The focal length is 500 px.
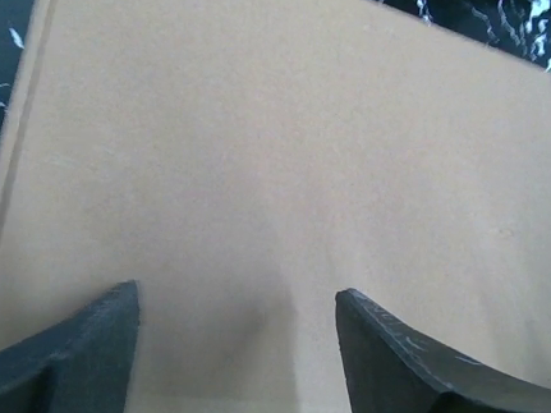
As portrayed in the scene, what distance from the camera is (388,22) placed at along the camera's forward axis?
0.241 metres

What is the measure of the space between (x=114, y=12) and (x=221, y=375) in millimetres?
132

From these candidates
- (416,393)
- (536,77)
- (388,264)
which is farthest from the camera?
(536,77)

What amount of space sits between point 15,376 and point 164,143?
0.365 feet

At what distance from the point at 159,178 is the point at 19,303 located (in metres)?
0.059

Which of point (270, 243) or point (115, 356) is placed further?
point (270, 243)

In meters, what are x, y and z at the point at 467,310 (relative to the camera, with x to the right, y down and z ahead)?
(0.077, 0.042, 0.201)

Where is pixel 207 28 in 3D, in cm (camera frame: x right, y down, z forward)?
(-2.6, -6.8, 19.4)

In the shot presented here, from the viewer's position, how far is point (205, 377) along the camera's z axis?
151 mm

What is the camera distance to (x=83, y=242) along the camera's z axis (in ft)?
0.496

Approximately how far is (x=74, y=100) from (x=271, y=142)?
7.1 cm

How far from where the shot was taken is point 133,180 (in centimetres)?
16.4

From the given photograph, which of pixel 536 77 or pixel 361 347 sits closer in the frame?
pixel 361 347

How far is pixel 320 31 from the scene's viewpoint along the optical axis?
0.715 ft

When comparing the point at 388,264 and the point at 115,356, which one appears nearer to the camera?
the point at 115,356

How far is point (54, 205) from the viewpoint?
15.0 centimetres

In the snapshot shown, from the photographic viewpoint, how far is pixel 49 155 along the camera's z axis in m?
0.154

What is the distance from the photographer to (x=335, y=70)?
21.5cm

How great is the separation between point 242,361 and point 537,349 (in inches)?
5.38

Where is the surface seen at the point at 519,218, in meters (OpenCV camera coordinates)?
(0.111, 0.005, 0.232)

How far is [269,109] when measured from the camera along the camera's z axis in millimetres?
195

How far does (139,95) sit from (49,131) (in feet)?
0.111

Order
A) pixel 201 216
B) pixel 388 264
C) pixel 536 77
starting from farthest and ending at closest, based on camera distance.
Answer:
pixel 536 77 → pixel 388 264 → pixel 201 216
